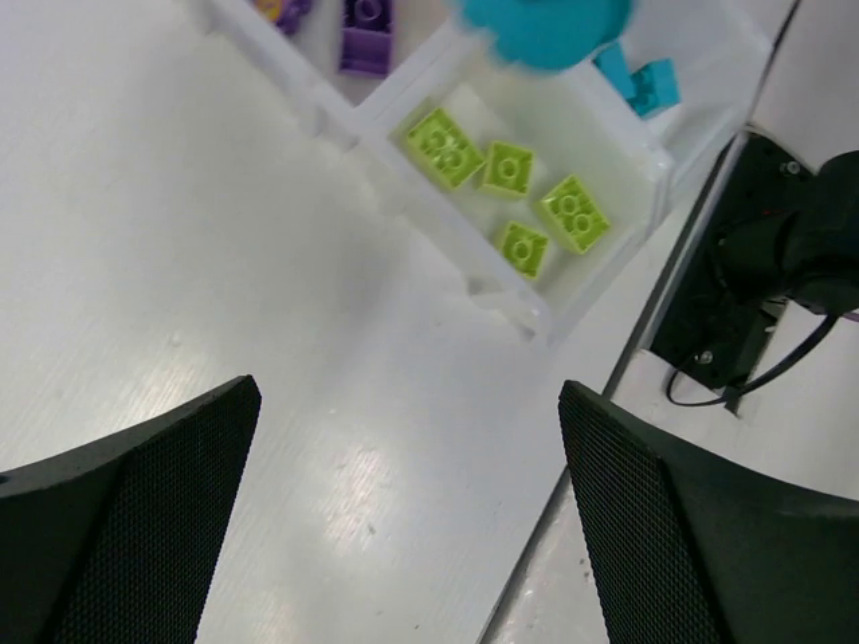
If the photo were rotated 180 degrees, which side of the lime green brick at x=524, y=247 would the purple lego at x=368, y=19 be on, right or left?
Answer: right
As a shutter curtain closes across the frame starting from the left, which is hidden last, the lime green lego at x=568, y=211 or the purple lego at x=368, y=19?
Answer: the lime green lego
After a pan to centre the lime green lego at x=568, y=211 that stops halfway, on which side of centre does the lime green lego at x=568, y=211 remain, left or right?
Answer: right
